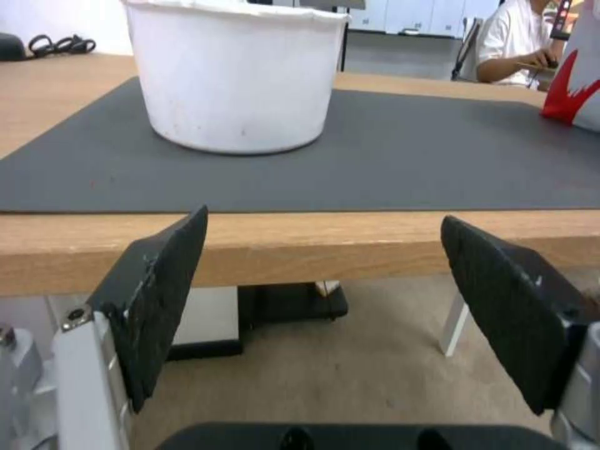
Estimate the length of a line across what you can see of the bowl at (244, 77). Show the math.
True size ≈ 18.8 cm
Edge pixels: (139, 77), (335, 77)
Size in the image = 335 - 139 = 196 px
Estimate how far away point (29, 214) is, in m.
0.201
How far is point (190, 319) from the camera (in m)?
1.073
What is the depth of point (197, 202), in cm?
22.6
